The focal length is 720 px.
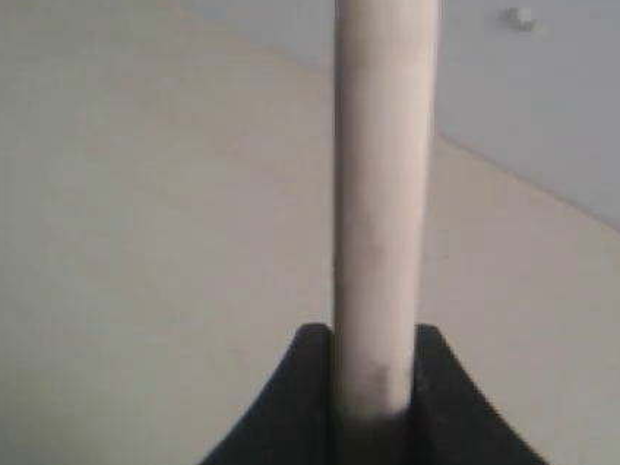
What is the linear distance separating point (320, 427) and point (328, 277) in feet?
1.236

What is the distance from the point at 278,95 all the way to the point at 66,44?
187mm

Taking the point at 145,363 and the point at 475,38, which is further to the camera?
the point at 475,38

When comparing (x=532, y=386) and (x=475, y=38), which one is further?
(x=475, y=38)

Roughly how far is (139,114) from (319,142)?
0.141 m

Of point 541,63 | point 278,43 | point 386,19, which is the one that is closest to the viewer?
point 386,19

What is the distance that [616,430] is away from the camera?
410 mm

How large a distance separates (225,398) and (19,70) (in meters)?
0.348

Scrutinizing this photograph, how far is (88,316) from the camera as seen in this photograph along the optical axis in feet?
1.396

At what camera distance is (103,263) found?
0.454m

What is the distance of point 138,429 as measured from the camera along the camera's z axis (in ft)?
1.246

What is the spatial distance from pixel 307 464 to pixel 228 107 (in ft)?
1.748

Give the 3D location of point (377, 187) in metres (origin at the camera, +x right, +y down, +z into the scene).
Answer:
(0.008, -0.005, 0.081)

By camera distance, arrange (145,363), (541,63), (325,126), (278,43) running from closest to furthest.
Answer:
(145,363) < (541,63) < (325,126) < (278,43)

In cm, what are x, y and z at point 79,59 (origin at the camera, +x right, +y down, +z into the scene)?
(-19.3, -14.6, 61.6)

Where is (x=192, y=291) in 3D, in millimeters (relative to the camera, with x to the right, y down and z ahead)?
(-71, 35, 447)

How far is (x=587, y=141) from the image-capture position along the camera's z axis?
1.702 ft

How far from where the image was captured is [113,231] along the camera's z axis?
476 mm

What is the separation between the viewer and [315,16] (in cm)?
61.5

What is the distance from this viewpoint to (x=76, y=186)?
502mm

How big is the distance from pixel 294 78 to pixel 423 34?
57.4cm

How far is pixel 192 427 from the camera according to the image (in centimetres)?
38.3

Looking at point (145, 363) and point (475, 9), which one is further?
point (475, 9)
